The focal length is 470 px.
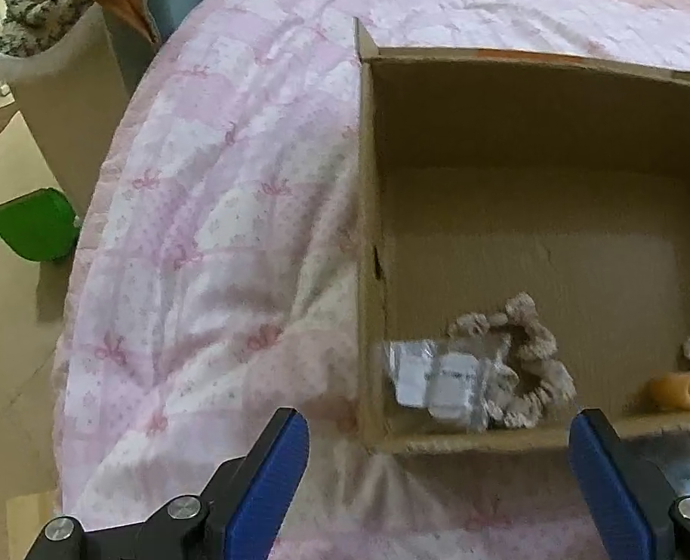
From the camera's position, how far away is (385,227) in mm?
300

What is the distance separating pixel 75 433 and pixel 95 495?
0.166 ft

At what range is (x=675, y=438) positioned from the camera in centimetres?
18.4

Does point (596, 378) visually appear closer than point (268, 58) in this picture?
Yes

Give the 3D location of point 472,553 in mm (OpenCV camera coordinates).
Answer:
(60, 142, 204)

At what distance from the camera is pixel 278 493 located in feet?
0.313

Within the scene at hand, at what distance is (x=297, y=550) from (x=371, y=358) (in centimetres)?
12.0

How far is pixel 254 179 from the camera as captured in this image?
0.368 m

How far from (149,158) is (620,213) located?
0.364 m

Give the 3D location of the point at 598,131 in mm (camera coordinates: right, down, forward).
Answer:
(154, -95, 249)

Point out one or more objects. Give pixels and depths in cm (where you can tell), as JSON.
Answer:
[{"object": "open cardboard box", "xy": [595, 79], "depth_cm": 20.5}, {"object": "orange tube", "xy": [678, 390], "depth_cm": 20.2}, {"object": "green dustpan", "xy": [32, 230]}, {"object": "clear plastic packet", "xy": [436, 381]}, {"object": "beige scrunchie", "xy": [531, 362], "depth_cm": 25.0}]

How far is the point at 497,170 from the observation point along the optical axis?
0.302 m

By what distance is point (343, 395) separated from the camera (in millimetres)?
259

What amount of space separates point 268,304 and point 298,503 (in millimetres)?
135

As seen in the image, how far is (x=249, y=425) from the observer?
0.251 meters

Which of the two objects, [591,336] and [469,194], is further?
[469,194]

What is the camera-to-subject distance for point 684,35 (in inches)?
23.09

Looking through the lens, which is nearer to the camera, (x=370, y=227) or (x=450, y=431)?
(x=370, y=227)
